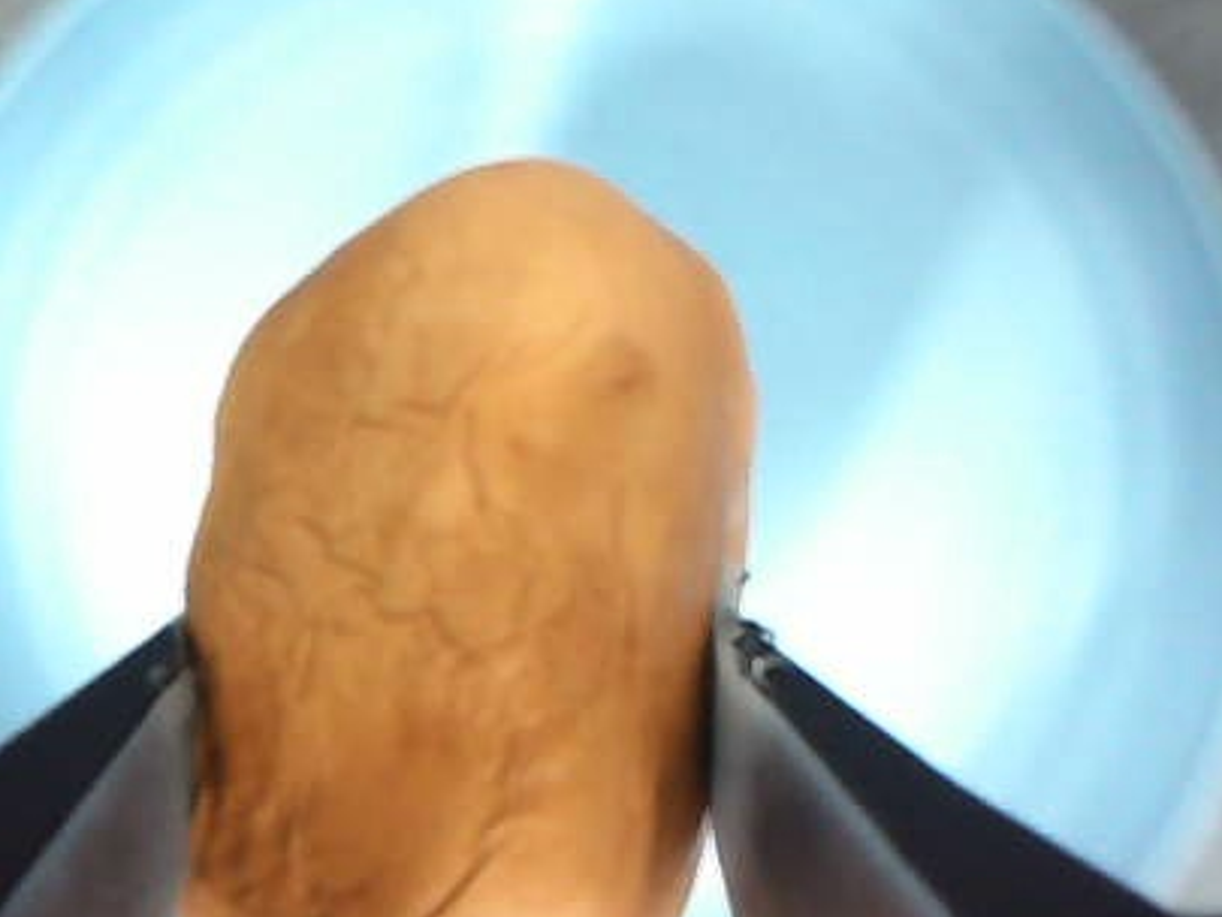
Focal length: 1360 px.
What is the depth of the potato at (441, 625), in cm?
12.0
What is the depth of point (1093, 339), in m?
0.203
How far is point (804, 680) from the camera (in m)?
0.116
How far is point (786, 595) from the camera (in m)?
0.216
